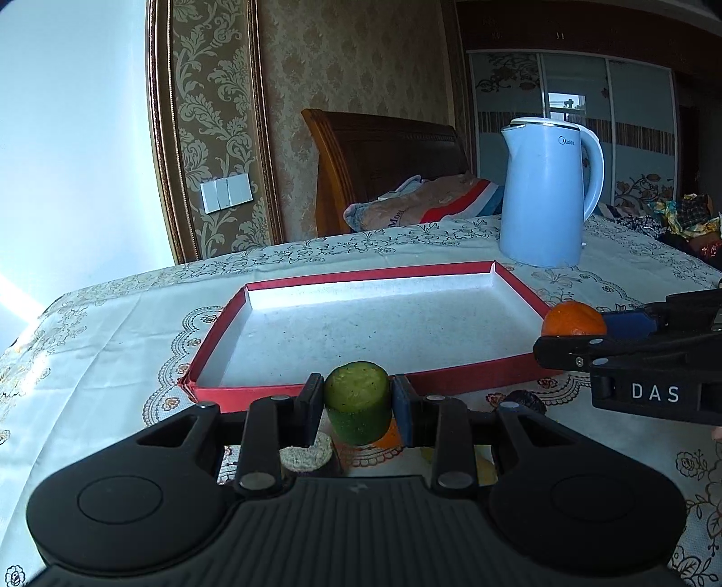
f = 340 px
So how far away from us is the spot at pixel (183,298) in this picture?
Approx. 18.1in.
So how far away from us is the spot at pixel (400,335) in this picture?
Approx. 13.1in.
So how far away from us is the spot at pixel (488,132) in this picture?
Approx. 125.5in.
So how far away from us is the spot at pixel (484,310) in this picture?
Approx. 14.2in.
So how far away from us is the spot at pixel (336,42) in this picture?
Approx. 47.9in.
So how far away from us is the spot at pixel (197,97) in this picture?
Approx. 29.4in.
